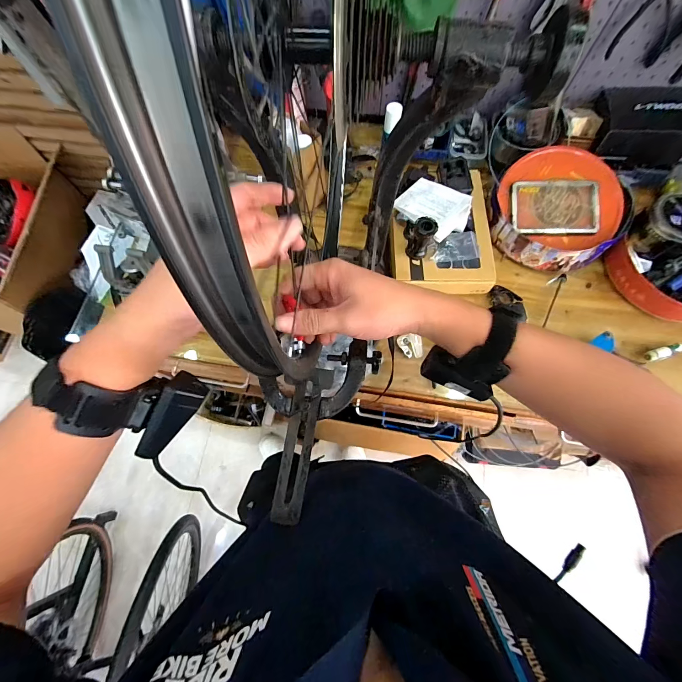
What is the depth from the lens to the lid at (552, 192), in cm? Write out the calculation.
Edges: (495, 198), (624, 198)
Actual size across the line of sight ≈ 29.4 cm
Size in the image = 624 - 495 = 129 px
Focal length ≈ 320 px
Distance from the camera = focal length × actual size / size in the image = 320 × 29.4 / 129 = 72.9 cm
